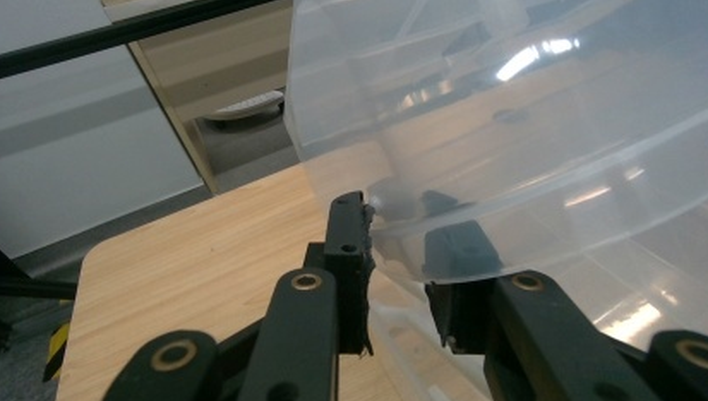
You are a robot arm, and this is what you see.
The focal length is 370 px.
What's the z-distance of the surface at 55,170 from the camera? 4.0 ft
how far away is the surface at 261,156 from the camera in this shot 5.5 ft
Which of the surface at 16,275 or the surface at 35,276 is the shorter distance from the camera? the surface at 16,275
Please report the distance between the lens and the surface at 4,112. 3.5 ft
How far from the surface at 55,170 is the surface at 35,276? 1.3 ft
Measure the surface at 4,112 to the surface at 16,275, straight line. 1.6 ft
